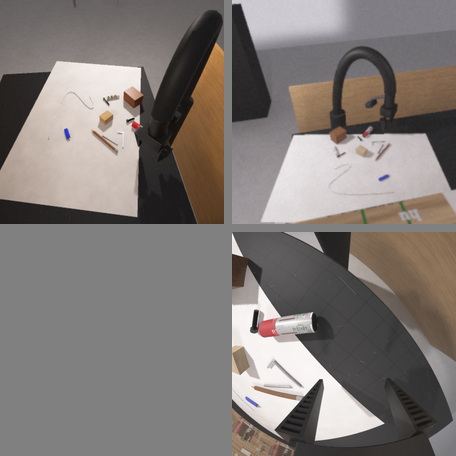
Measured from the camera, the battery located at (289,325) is 0.10 m away.
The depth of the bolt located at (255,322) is 0.11 m.
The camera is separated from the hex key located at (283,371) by 0.14 m.
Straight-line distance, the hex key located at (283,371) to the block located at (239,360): 0.09 m.
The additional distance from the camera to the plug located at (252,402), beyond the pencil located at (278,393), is 0.03 m.
